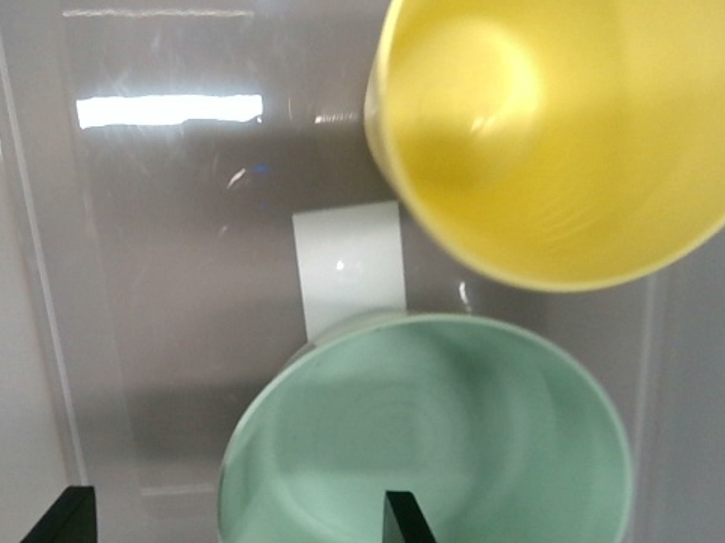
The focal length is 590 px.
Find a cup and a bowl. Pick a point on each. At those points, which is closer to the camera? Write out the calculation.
Cup: pixel (566, 103), depth ≈ 17.0 cm
Bowl: pixel (423, 471), depth ≈ 22.0 cm
Comparison: 17.0 < 22.0
Answer: cup
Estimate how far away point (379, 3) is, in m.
0.178
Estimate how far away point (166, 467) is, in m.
0.219
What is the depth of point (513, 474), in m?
0.216
